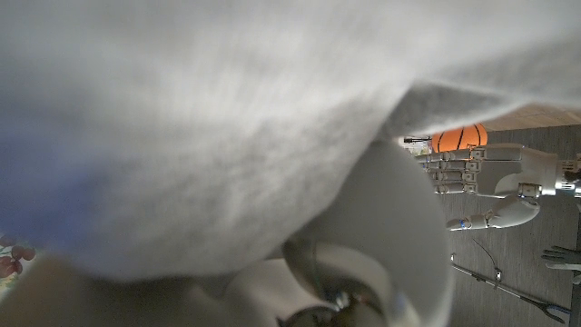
How far into the scene is the surface at (497, 190), counting from the camera? Reply in plain English. About 348 millimetres from the camera.
Hey, which is nearer the camera, the surface at (507, 164) or the surface at (495, 302)? Reply in plain English. That's the surface at (507, 164).
What is the depth value of the surface at (461, 302)? Reply in plain English. It's 1689 millimetres away.
Distance of the surface at (477, 190) from the lens? Reply in plain English. Somewhere near 371 millimetres.
Which one is farther, camera-wise: the surface at (486, 177) or the surface at (522, 294)? Reply in plain English. The surface at (522, 294), I'd say.
How far is the surface at (497, 190) from the surface at (507, 164)? Reply in plain English. My estimate is 43 millimetres.
